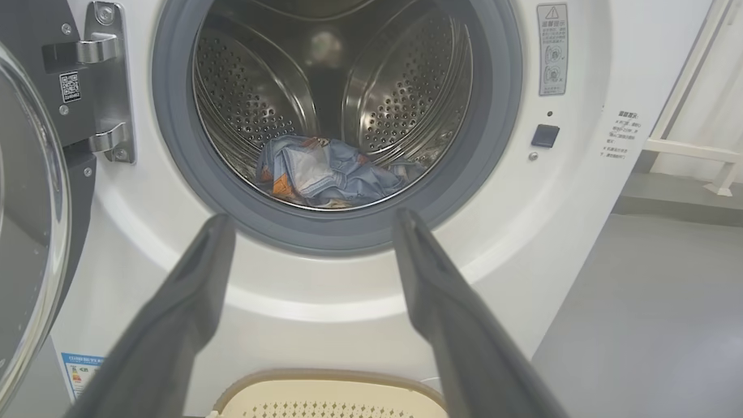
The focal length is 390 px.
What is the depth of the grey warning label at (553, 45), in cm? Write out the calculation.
Real size ≈ 8.0 cm
Edge pixels: (552, 4), (555, 95)
Apparent size = √((555 − 552)² + (95 − 4)²) = 91 px
Depth = focal length × real size ÷ apparent size = 390 × 8.0 ÷ 91 = 34.3 cm
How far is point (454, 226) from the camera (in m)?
0.414
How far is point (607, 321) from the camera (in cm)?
78.8
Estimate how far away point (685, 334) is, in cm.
77.0
